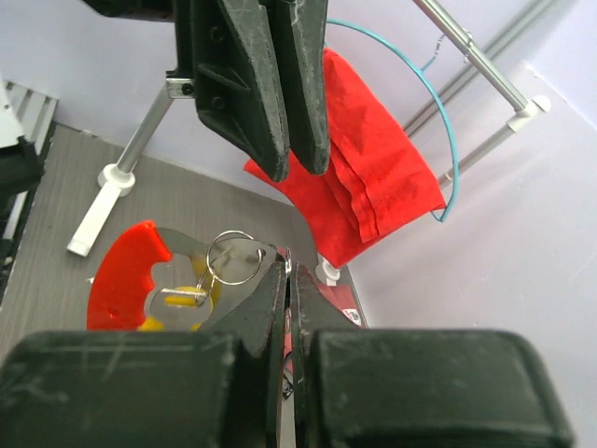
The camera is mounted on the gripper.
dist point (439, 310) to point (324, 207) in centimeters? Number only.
33.2
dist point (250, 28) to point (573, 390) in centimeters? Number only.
70.0
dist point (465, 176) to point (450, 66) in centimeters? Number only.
25.6
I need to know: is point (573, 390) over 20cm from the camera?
yep
